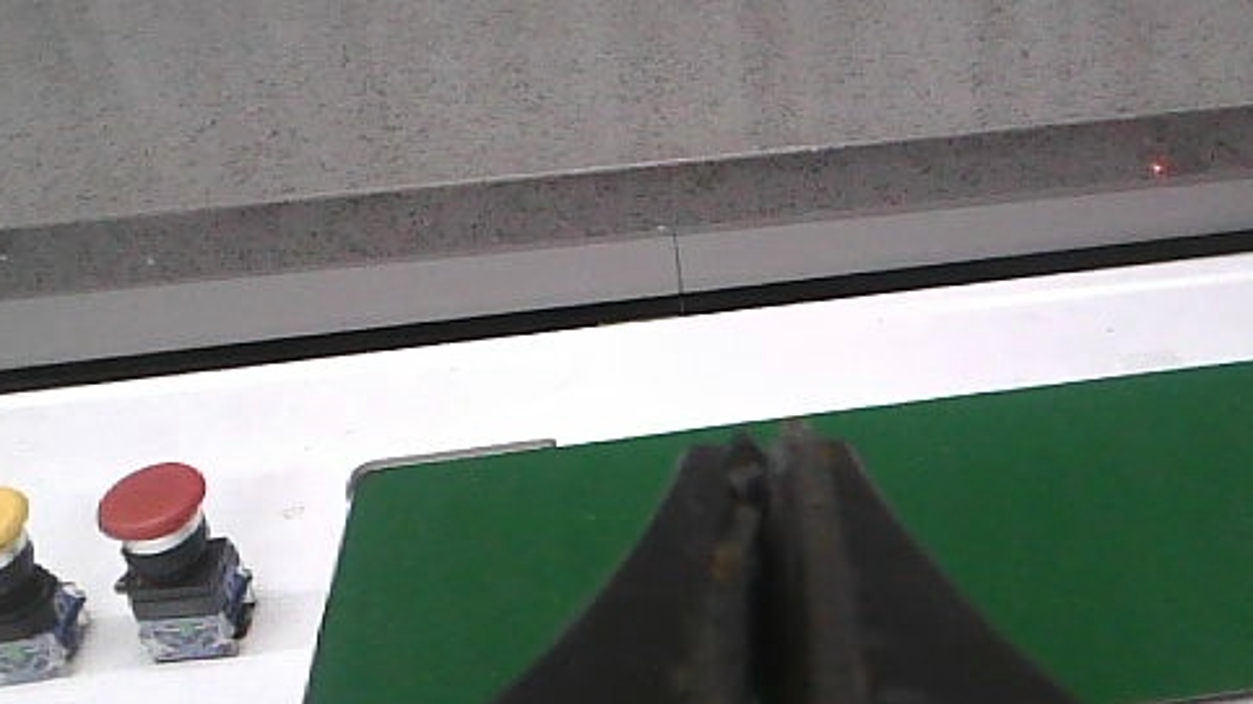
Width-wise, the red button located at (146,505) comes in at 37 mm.
